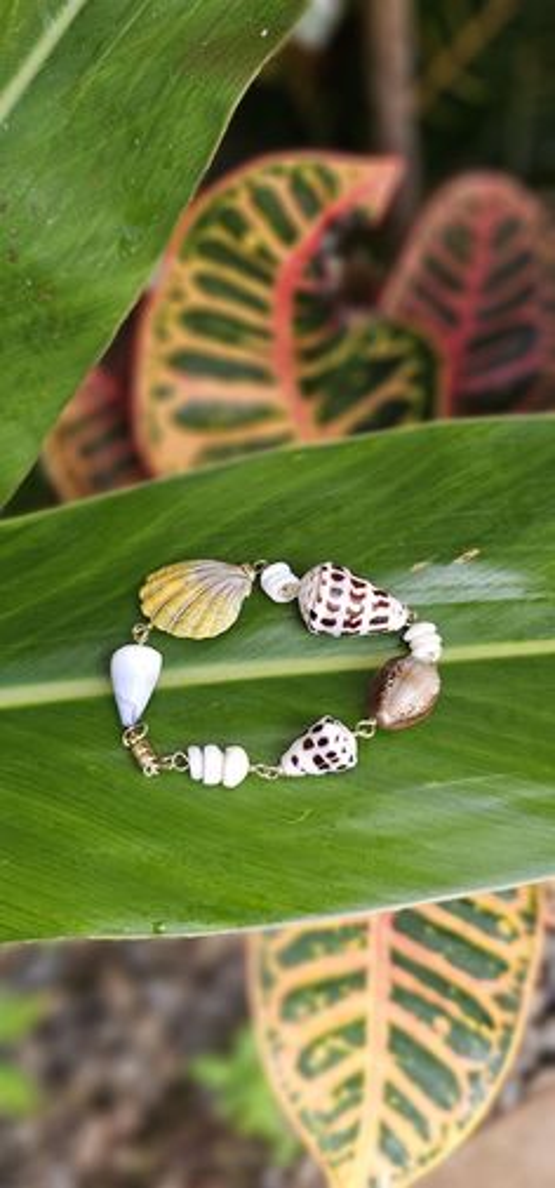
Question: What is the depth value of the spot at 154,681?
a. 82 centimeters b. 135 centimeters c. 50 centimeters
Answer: c

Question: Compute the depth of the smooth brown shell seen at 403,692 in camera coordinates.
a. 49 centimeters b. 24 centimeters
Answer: a

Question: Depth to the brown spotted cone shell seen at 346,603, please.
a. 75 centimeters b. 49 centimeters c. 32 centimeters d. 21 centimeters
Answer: b

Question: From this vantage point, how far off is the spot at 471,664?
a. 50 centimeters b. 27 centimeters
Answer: a

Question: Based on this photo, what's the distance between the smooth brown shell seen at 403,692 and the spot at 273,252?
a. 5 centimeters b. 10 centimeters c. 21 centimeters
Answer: c

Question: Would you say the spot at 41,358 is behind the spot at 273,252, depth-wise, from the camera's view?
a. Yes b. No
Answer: b

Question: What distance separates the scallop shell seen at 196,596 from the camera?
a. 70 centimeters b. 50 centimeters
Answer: b

